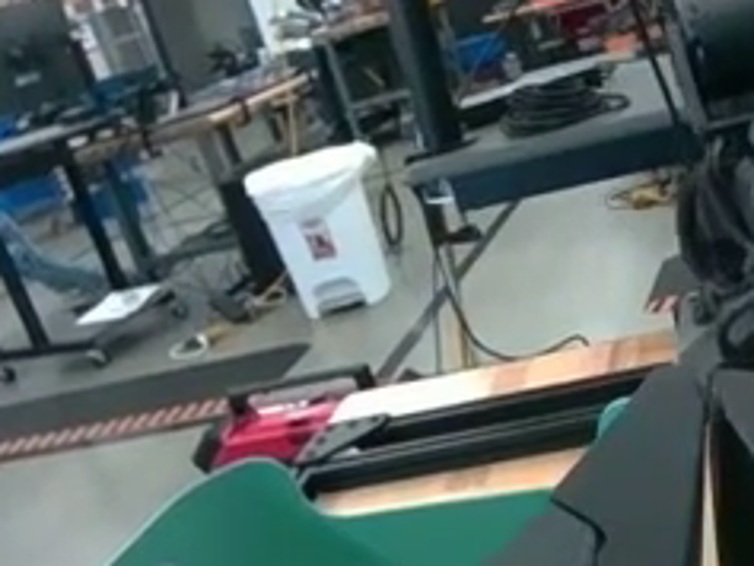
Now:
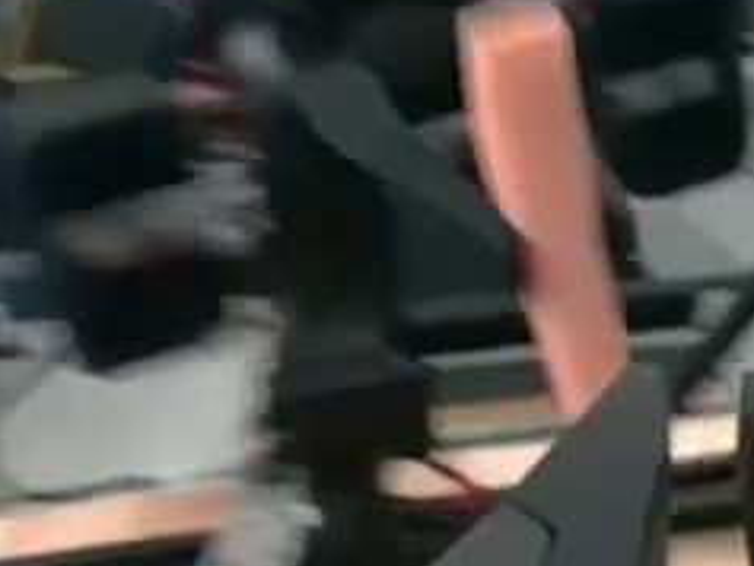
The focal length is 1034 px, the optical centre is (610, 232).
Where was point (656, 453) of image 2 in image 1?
on the gripper
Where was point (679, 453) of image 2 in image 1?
out of view
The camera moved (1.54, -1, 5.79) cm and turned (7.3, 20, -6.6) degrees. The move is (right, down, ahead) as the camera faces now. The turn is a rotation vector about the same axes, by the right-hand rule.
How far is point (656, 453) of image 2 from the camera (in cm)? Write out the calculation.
In image 1: it moves with the camera, so can't triangulate
Depth ≈ 8.4 cm
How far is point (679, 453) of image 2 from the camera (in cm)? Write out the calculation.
In image 1: out of view, so can't triangulate
Depth ≈ 75.6 cm
